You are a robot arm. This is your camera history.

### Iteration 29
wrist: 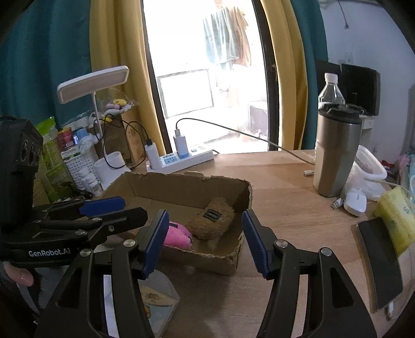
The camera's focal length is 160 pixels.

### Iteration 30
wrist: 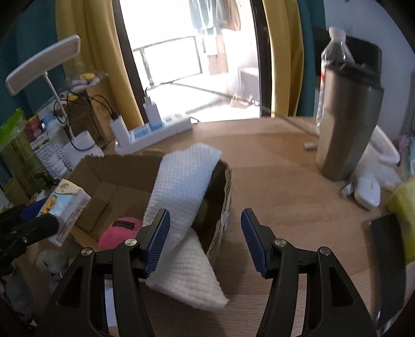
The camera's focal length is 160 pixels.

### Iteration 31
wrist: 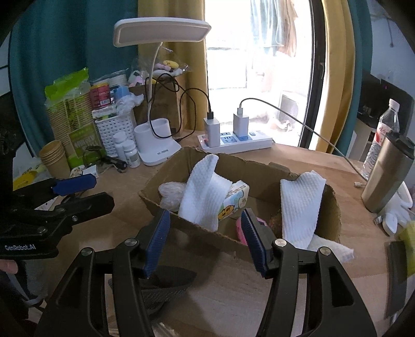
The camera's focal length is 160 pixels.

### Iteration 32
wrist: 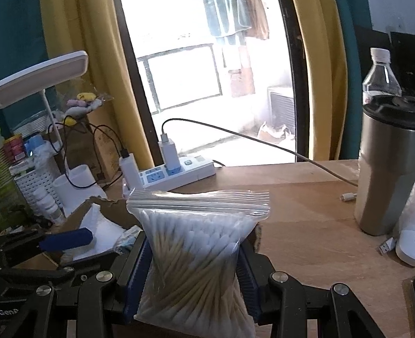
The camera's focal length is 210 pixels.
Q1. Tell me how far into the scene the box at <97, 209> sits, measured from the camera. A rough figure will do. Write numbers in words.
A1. Nine inches.

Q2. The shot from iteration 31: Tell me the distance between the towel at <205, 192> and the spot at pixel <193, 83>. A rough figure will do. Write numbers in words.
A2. Sixteen inches.

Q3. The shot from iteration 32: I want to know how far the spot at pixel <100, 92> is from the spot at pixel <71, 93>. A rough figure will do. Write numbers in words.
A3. Three inches.

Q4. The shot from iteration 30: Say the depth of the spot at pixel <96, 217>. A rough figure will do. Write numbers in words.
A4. Eight inches.

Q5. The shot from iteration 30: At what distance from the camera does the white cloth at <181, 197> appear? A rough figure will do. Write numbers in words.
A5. Five inches.

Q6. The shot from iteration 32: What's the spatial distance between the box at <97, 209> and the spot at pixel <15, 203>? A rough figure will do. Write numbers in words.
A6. Fourteen inches.

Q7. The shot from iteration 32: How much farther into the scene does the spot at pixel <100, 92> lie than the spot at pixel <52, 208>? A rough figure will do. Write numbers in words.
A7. Six inches.

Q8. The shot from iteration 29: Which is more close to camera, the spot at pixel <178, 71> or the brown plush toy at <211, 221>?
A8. The brown plush toy at <211, 221>.

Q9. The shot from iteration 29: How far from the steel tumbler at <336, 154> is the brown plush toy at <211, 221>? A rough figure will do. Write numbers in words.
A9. Nine inches.

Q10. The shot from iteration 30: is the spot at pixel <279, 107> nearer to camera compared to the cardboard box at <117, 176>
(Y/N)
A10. N.

